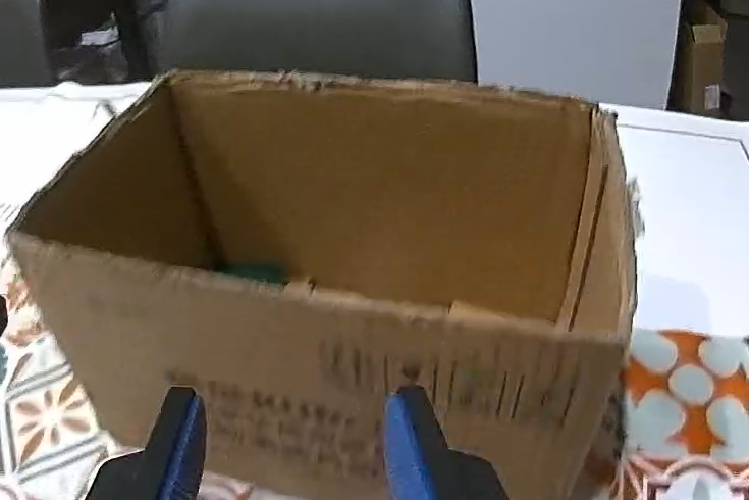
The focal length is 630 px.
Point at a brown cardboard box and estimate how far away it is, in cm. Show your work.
Position in the image: (451, 243)
Endpoints: (312, 498), (330, 80)
Apparent span = √((330 - 312)² + (498 - 80)²) = 418 px
Real span ≈ 19.8 cm
Distance from the camera = focal length · real span / apparent span = 630 · 19.8 / 418 = 29.8 cm
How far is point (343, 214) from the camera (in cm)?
34.5
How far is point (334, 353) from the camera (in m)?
0.195
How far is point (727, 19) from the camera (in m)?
2.544
